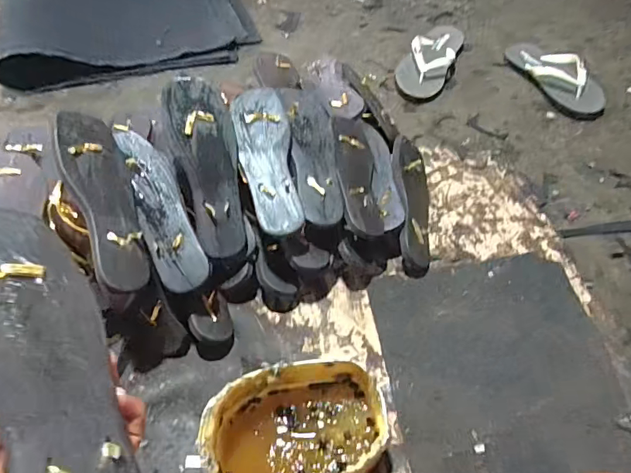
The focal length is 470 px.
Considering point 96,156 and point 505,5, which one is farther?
point 505,5

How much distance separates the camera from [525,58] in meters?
0.974

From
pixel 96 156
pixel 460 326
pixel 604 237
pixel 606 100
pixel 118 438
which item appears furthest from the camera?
pixel 606 100

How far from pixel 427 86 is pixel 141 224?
63.3 centimetres

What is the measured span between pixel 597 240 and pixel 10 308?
0.788 metres

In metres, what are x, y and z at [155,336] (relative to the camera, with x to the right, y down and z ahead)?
(-0.219, 0.138, 0.641)

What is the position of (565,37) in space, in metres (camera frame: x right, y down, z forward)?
(0.562, -0.447, 1.052)

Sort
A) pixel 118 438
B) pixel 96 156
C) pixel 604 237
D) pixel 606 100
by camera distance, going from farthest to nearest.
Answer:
1. pixel 606 100
2. pixel 604 237
3. pixel 96 156
4. pixel 118 438

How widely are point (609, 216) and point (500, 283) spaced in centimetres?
23.9

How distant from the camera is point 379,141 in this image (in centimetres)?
77.6

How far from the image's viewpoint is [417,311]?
0.683 m

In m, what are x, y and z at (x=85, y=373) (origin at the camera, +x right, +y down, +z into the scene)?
(-0.142, 0.084, 0.289)

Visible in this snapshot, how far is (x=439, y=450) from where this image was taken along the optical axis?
0.582m

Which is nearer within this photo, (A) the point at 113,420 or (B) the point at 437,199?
(A) the point at 113,420

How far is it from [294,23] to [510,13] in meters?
0.523

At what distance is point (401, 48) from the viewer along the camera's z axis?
1029 millimetres

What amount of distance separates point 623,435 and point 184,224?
0.602 m

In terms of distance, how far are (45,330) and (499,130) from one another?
81.9 cm

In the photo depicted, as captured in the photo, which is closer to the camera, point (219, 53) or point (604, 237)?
point (604, 237)

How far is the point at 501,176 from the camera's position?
31.70 inches

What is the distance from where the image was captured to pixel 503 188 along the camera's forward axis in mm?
787

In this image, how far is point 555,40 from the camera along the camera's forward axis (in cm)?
103.5

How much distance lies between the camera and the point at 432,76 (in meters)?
0.958
